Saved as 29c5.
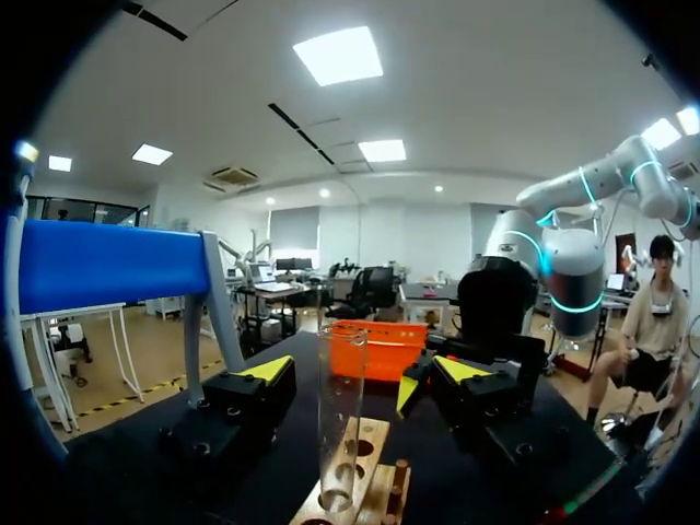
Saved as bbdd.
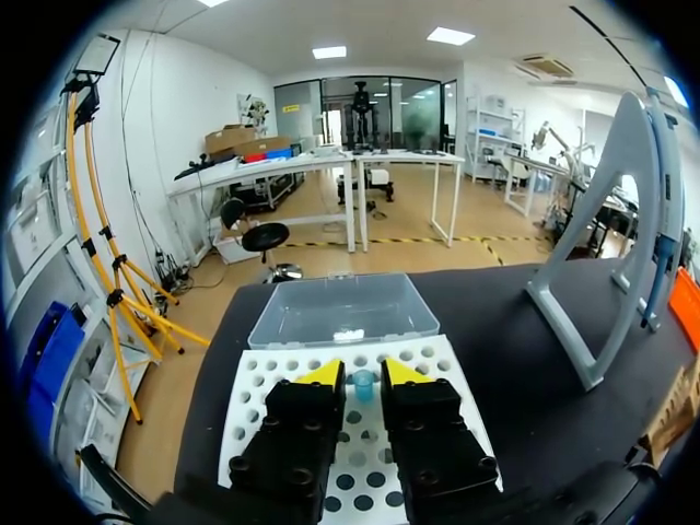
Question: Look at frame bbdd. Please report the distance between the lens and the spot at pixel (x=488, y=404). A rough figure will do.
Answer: 15 centimeters.

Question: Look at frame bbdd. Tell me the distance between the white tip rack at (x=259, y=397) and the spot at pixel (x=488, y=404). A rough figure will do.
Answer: 17 centimeters.

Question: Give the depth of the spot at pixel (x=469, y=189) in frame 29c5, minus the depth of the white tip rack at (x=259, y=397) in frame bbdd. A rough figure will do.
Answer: 391 centimeters.

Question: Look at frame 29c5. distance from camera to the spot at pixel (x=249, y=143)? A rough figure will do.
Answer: 251 centimeters.

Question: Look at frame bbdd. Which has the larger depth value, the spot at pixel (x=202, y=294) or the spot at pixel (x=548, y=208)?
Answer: The spot at pixel (x=548, y=208).

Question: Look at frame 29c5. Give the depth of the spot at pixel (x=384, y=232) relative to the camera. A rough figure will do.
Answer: 529 centimeters.

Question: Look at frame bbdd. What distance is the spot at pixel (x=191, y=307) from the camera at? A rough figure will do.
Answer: 134 centimeters.

